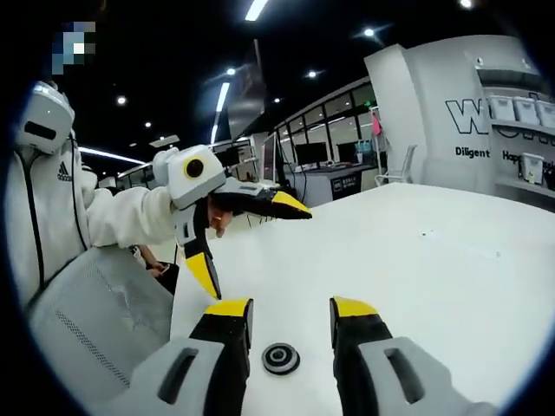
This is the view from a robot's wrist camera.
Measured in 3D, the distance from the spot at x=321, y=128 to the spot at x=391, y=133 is 260.2 cm.
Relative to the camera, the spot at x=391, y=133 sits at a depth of 203.1 cm.
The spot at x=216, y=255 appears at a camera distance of 49.5 cm.
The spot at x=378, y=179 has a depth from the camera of 173.6 cm.
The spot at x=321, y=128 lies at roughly 432.7 cm from the camera.
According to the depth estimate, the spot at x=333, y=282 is 30.3 cm from the camera.
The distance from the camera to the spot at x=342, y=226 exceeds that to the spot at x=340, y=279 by 22.6 cm.
